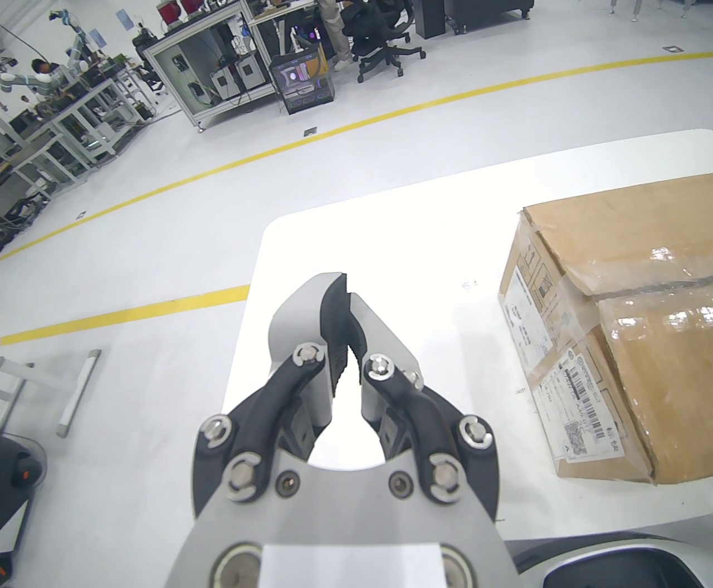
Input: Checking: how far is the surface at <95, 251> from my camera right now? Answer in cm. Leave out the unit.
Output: 215.7
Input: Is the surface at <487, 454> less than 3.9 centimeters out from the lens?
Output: Nope
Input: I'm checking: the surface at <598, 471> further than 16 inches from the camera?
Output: Nope
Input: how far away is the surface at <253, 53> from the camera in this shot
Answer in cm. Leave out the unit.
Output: 247.5
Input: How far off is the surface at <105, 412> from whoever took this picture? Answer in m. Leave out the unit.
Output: 1.231
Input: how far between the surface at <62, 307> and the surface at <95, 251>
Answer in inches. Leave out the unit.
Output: 21.8
